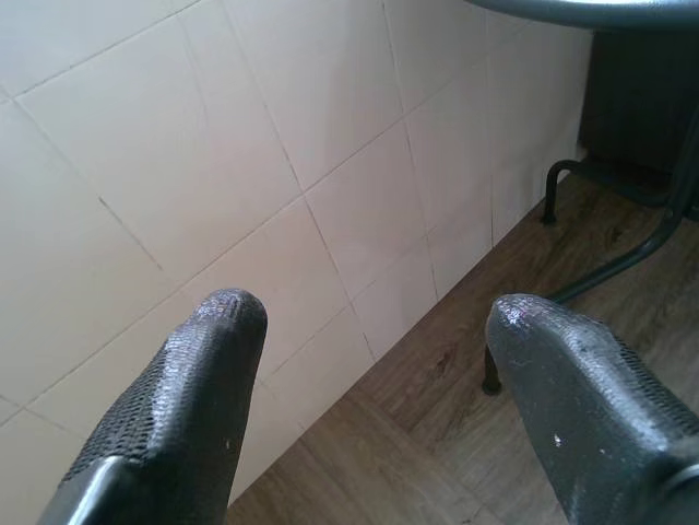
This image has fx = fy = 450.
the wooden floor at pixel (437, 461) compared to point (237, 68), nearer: point (237, 68)
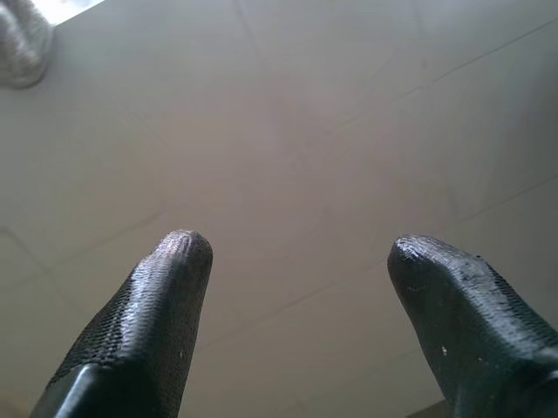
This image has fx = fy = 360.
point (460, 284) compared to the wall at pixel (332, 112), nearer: point (460, 284)
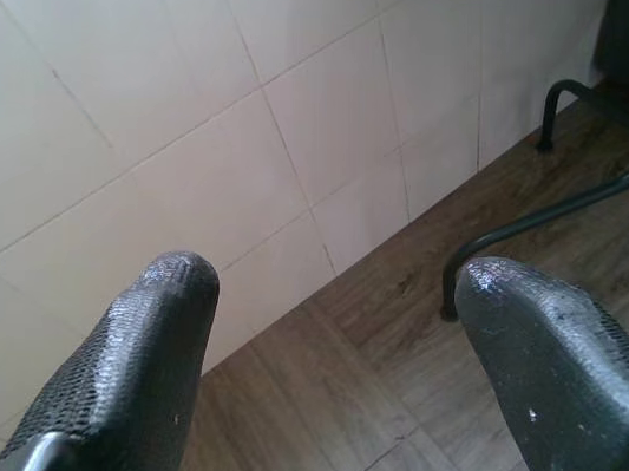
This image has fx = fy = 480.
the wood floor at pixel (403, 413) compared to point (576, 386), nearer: point (576, 386)
